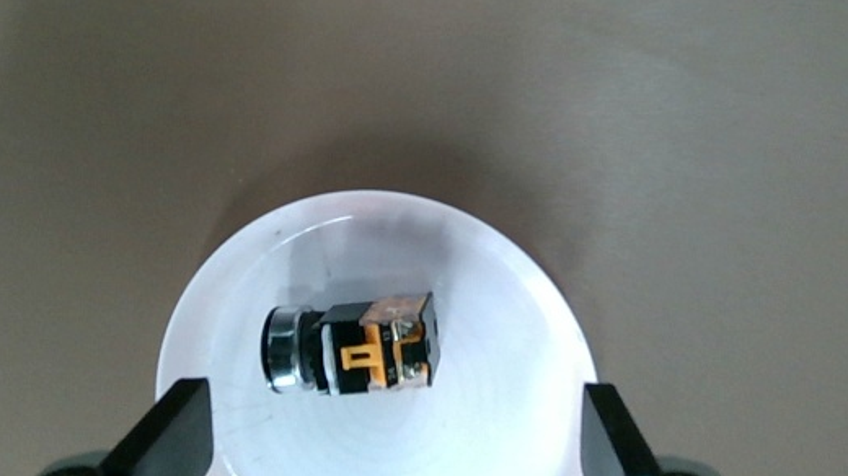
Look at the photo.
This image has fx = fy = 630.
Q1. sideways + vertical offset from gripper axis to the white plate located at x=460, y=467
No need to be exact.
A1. right 1in and down 3in

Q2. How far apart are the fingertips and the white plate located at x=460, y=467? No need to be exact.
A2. 5in

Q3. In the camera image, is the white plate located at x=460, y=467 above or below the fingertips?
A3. below

